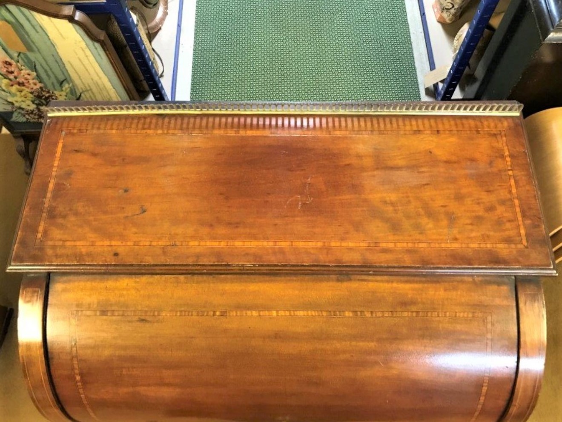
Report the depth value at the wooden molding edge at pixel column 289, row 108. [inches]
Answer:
around 42.6 in
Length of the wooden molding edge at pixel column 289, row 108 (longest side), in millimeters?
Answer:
around 820 mm
